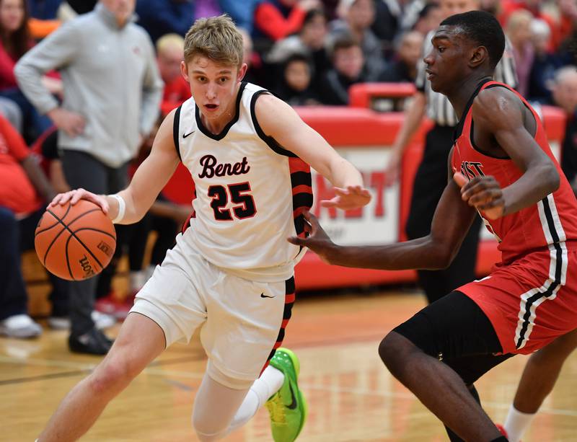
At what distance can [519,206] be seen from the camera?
21.1ft

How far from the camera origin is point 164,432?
32.7 feet

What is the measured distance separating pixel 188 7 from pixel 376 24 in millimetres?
5174

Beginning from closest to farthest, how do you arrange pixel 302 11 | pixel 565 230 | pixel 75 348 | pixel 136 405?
pixel 565 230 → pixel 136 405 → pixel 75 348 → pixel 302 11

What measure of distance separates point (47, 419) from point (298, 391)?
148 cm

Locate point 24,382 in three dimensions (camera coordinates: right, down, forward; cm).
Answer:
(-168, 103, 1210)

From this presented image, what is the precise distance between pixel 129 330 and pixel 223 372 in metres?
0.65

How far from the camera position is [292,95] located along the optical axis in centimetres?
2108

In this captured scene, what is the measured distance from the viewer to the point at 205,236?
830cm

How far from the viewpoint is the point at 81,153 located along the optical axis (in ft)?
46.1

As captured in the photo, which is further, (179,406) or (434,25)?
(434,25)

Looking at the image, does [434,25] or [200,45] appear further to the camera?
[434,25]

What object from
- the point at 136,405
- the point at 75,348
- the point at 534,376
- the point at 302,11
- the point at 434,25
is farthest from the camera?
the point at 302,11

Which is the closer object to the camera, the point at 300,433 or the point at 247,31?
the point at 300,433

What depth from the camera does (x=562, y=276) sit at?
23.7ft

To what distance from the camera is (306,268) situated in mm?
18056

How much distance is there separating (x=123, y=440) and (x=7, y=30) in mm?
8220

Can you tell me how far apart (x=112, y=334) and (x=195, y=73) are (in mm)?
7607

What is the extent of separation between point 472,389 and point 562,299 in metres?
0.92

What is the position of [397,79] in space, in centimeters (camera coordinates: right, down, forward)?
(135, -174, 2339)

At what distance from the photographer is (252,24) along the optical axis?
2426 centimetres

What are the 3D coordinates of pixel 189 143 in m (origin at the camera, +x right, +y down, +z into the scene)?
(-0.43, -0.33, 8.17)

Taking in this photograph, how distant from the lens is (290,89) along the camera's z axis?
831 inches
